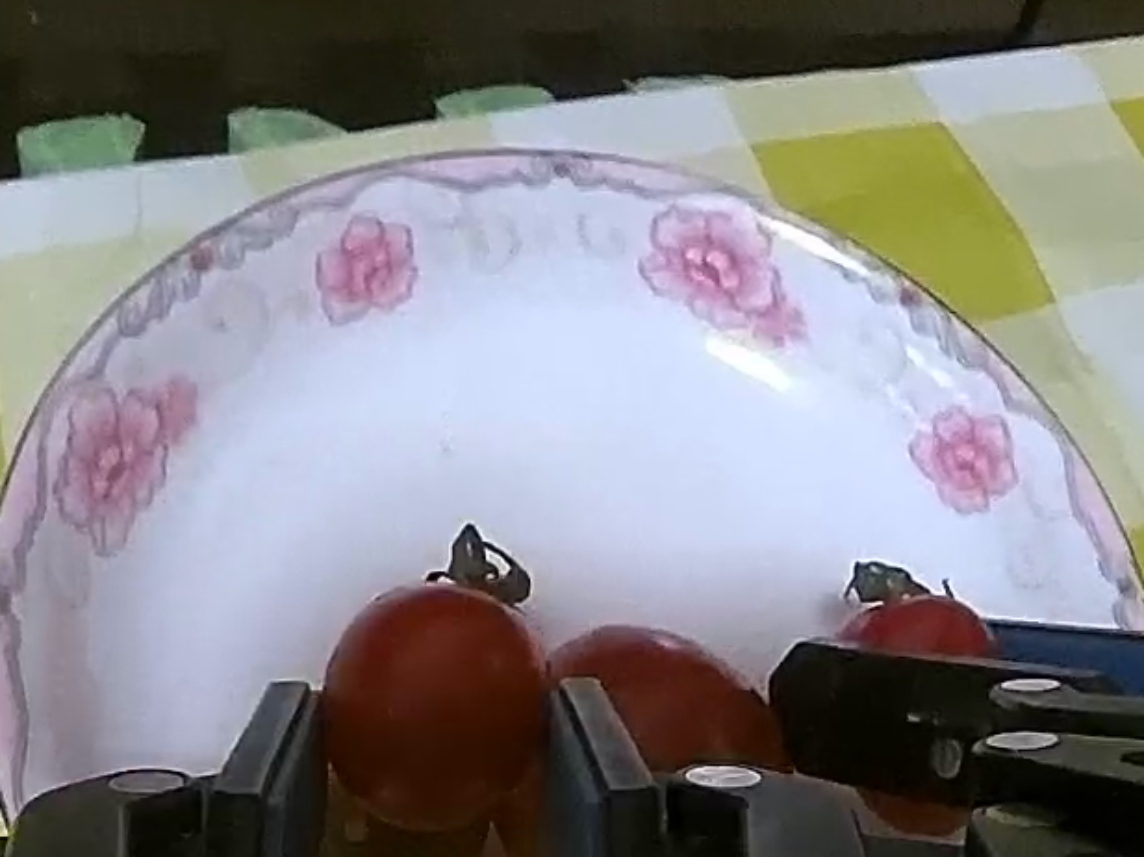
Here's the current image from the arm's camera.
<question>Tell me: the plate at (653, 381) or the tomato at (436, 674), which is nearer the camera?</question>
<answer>the tomato</answer>
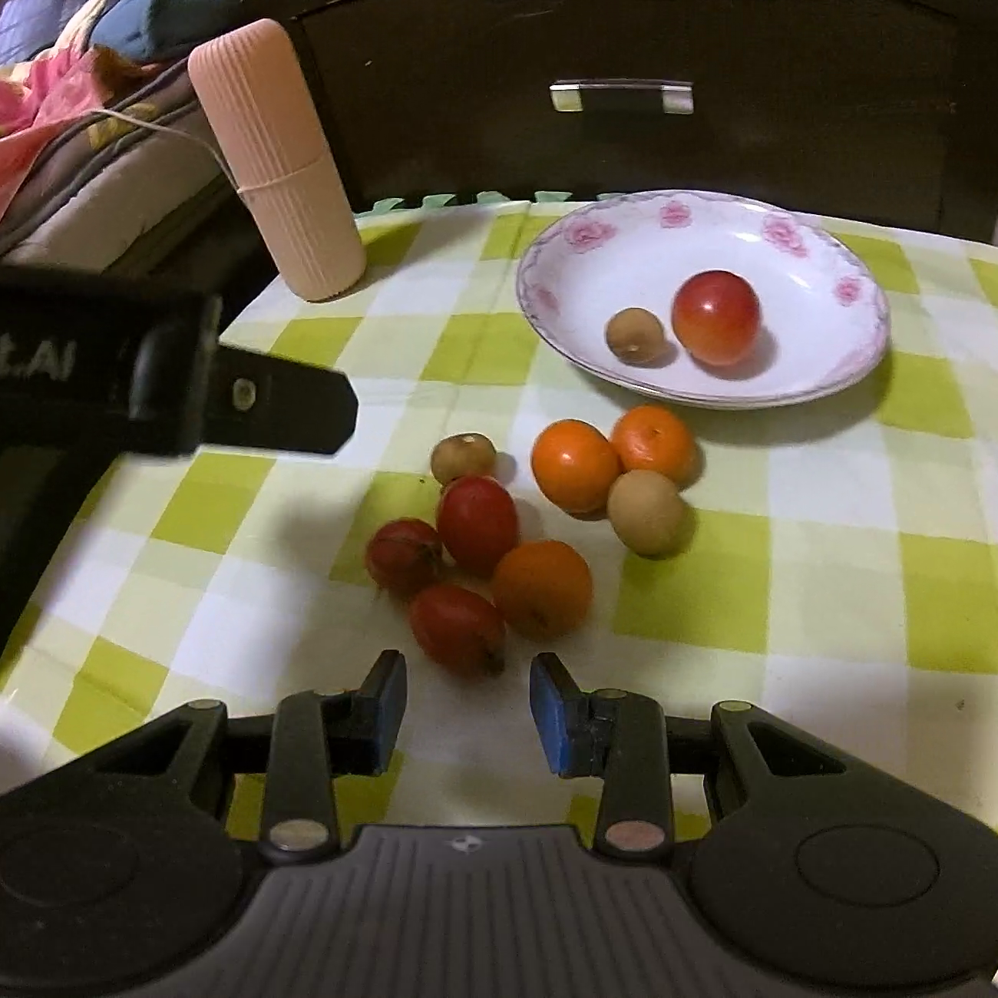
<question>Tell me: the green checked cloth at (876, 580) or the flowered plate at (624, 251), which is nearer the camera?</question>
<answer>the green checked cloth</answer>
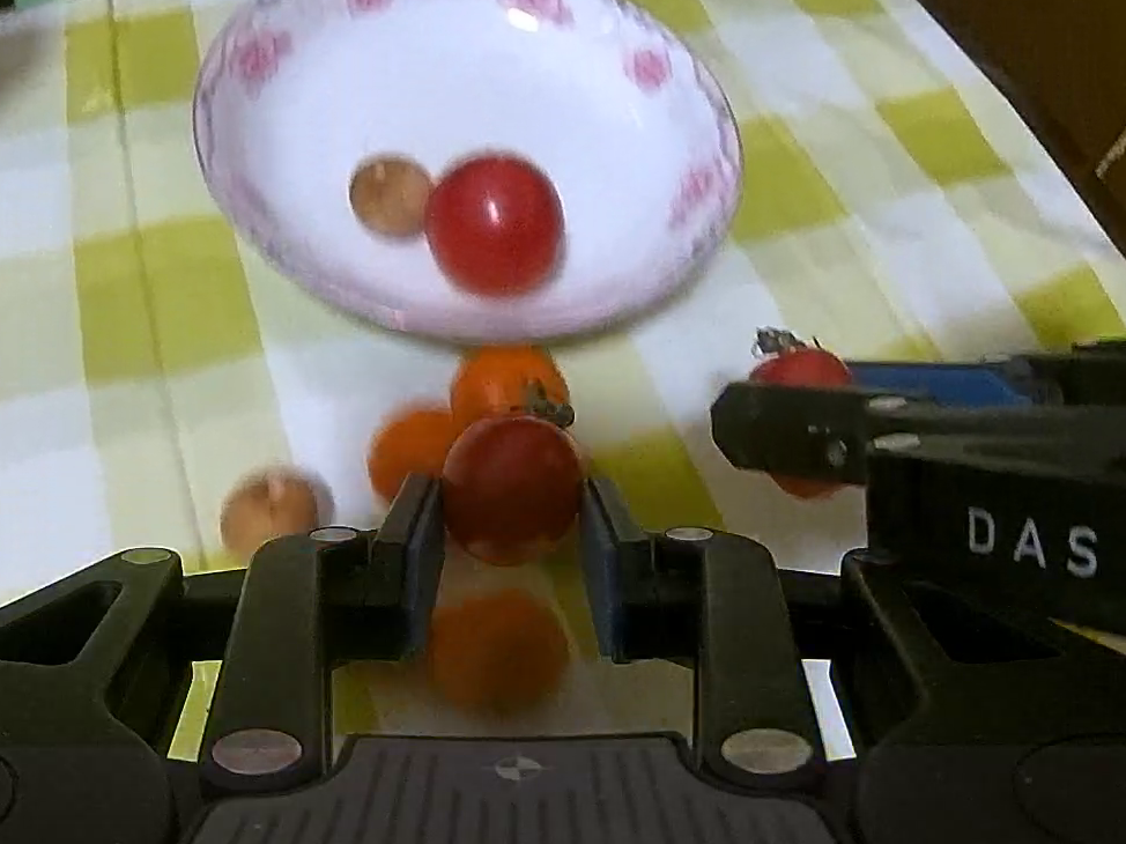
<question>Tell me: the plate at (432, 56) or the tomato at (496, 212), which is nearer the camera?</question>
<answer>the tomato</answer>
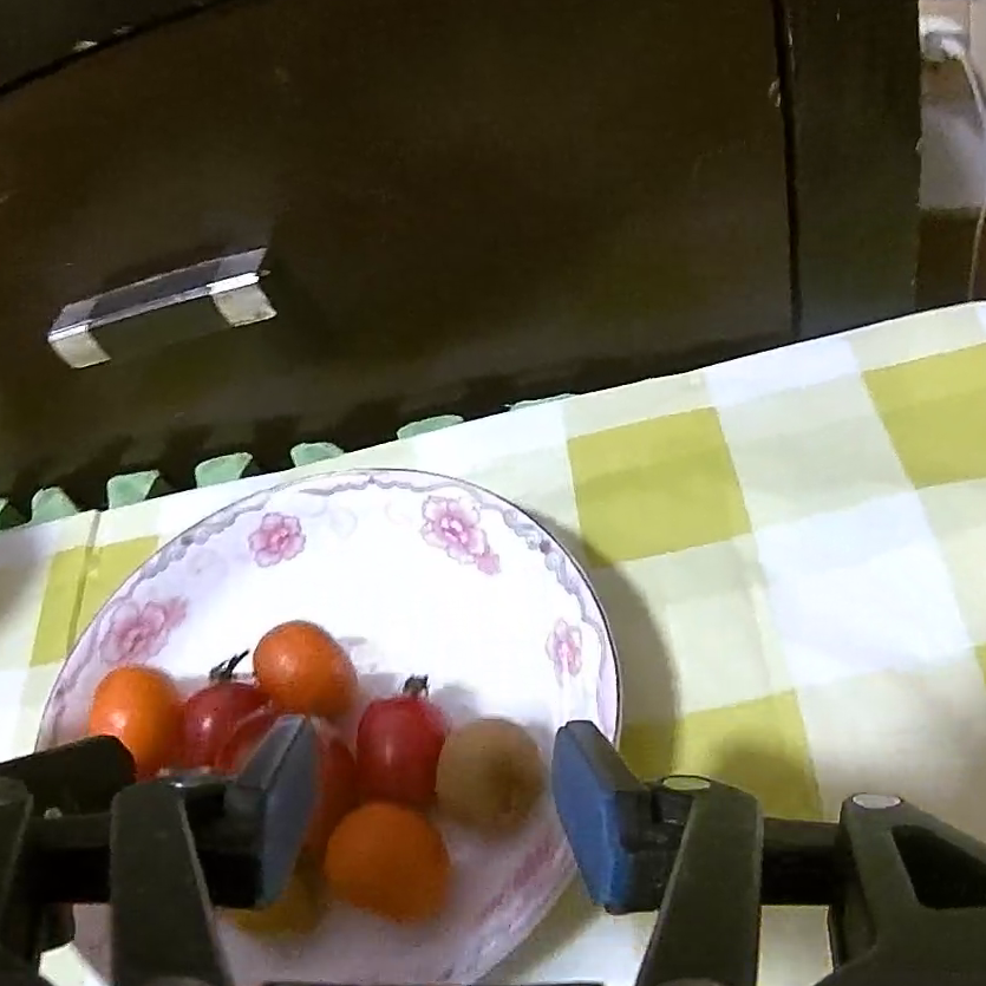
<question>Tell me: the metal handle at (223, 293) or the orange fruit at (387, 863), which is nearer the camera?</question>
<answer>the orange fruit</answer>
